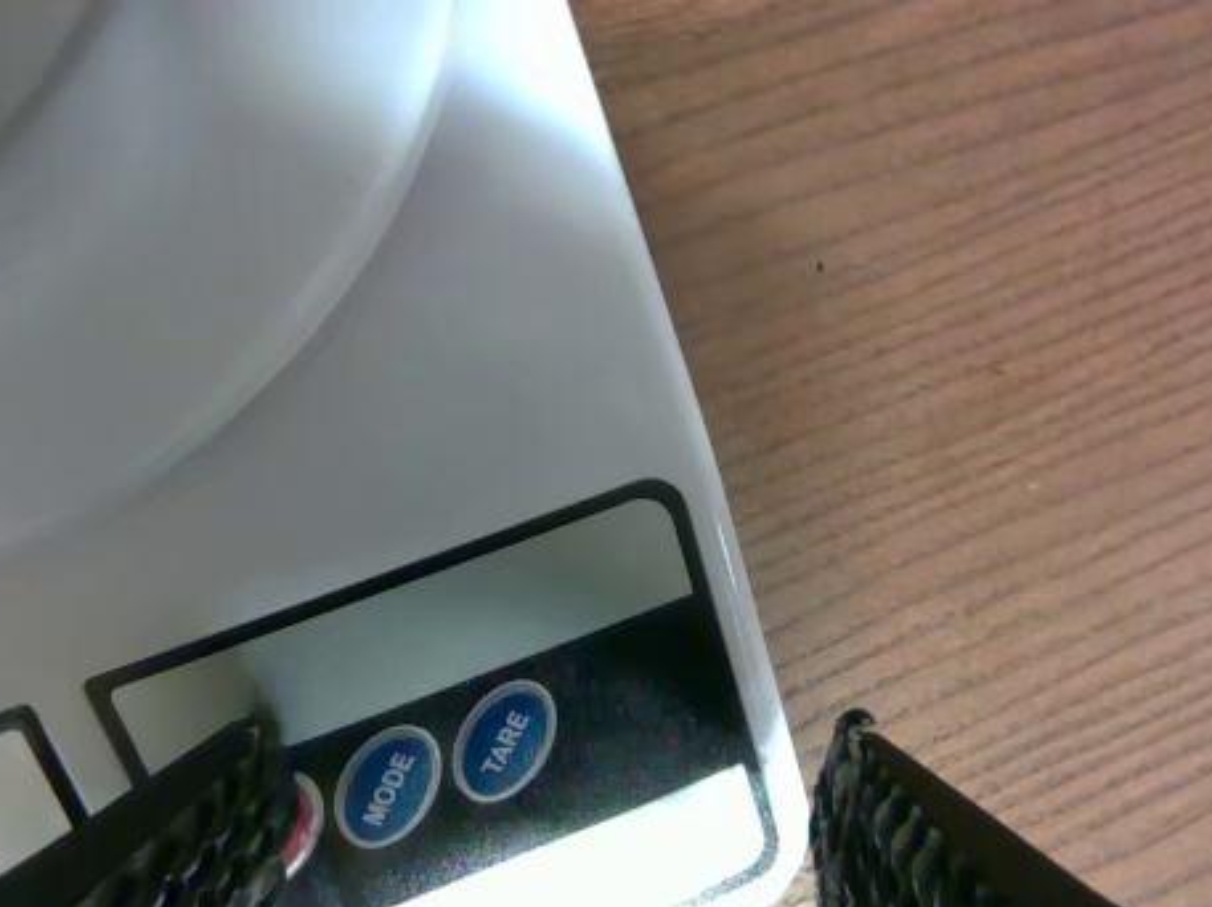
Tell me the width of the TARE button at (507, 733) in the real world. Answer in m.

0.015 m

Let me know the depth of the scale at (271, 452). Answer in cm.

9.0 cm

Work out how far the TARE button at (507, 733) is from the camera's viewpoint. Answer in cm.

10.0 cm

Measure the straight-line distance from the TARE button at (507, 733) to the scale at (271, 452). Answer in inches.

1.6 in

